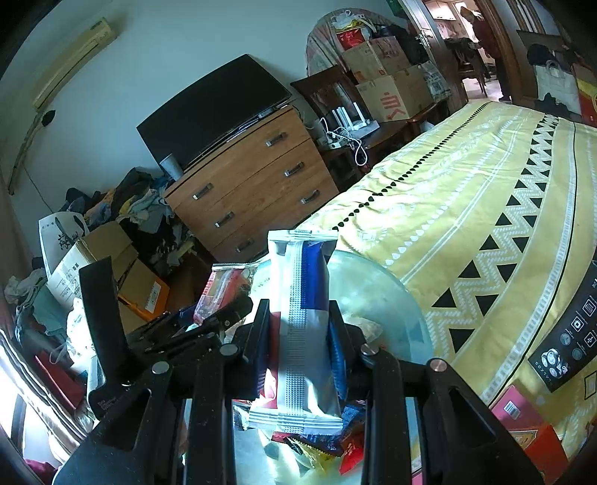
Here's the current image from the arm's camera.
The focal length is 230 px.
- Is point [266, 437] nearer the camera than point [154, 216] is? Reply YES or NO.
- YES
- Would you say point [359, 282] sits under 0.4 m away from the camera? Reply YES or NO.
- YES
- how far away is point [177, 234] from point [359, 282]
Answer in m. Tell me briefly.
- Somewhere around 1.041 m.
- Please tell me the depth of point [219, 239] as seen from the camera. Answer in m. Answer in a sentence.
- That's 1.079 m.
